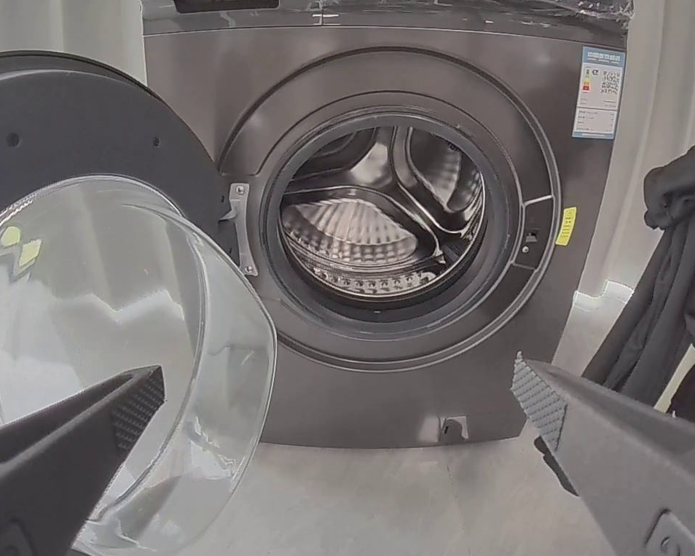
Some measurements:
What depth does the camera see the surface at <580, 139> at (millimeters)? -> I'd say 403mm.
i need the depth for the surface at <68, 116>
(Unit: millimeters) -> Looks like 189mm.
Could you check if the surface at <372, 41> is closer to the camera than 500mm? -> yep
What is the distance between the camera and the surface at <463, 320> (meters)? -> It's roughly 0.558m from the lens.
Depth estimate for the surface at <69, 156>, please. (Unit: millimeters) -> Close to 199mm.
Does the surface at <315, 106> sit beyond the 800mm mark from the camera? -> nope
